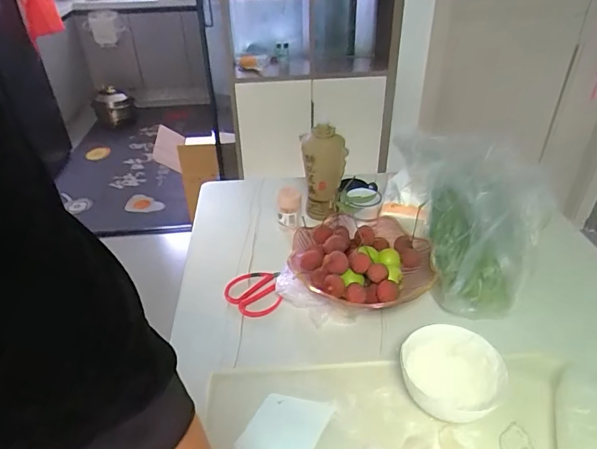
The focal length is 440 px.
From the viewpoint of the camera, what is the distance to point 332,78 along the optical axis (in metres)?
1.45

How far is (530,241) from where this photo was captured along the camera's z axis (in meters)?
0.68

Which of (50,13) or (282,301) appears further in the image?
(50,13)

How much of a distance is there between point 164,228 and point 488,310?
1621mm

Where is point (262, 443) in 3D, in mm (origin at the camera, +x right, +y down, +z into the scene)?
(-45, 270, 544)

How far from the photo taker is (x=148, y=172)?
2398 millimetres

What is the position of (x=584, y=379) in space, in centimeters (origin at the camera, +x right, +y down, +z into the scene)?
(39.1, 21.2, 60.3)

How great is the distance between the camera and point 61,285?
295mm

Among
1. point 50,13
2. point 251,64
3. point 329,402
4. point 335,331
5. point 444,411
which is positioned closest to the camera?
point 444,411

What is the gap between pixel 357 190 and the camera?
2.974 feet

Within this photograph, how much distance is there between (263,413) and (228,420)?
0.07 metres

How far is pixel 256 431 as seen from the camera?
1.823 ft

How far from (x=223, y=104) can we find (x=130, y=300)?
7.438 ft

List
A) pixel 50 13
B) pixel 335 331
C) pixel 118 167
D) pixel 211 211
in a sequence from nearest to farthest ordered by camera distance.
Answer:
1. pixel 335 331
2. pixel 211 211
3. pixel 50 13
4. pixel 118 167

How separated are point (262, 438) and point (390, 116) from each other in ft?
4.66

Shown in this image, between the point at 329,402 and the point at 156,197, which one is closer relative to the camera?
the point at 329,402

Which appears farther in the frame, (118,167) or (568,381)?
(118,167)

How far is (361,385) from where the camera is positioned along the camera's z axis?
608 mm

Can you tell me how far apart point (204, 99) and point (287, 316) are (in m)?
2.17

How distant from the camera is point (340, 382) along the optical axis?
61.2 cm

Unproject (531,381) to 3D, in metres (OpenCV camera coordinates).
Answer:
(0.320, 0.216, 0.606)

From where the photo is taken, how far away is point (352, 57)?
152.0 cm

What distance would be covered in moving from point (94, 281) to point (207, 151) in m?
1.50
